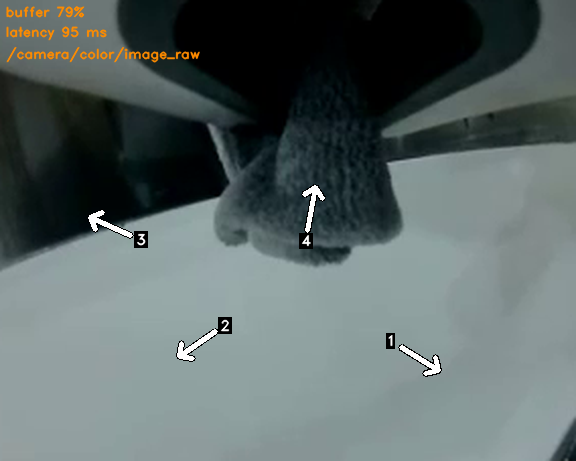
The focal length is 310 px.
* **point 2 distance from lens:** 153 mm
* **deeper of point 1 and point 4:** point 1
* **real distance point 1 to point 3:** 280 mm
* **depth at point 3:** 105 mm
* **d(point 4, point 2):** 124 mm
